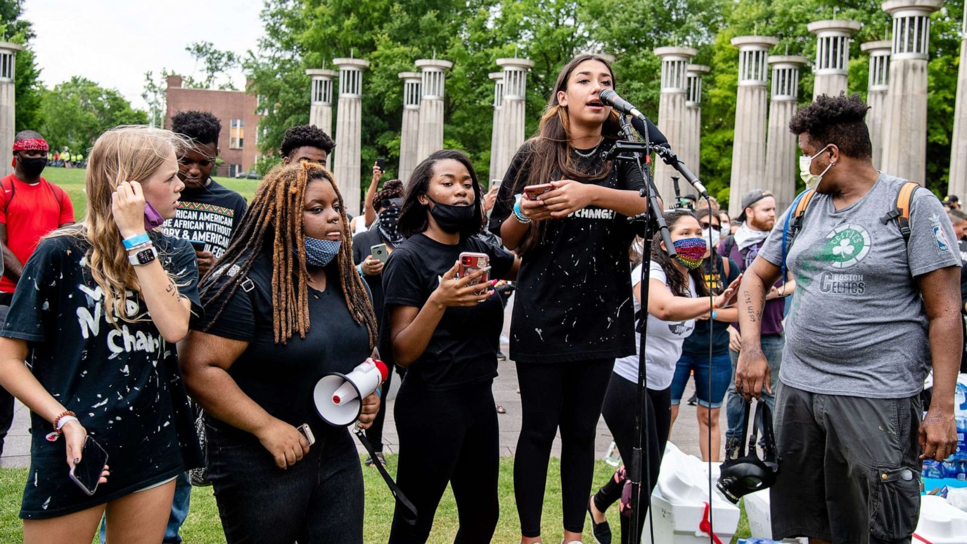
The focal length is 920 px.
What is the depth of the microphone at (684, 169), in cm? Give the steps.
Opposite edges: (656, 145), (708, 199)
True span across the view ≈ 28.5 cm
Apparent span = √((708 - 656)² + (199 - 145)²) = 75 px
Distance = focal length · true span / apparent span = 920 · 28.5 / 75 = 349.6 cm
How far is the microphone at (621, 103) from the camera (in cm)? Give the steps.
Opposite edges: (598, 94), (646, 118)
True span across the view ≈ 22.0 cm
Apparent span = √((646 - 598)² + (118 - 94)²) = 54 px
Distance = focal length · true span / apparent span = 920 · 22.0 / 54 = 374.8 cm
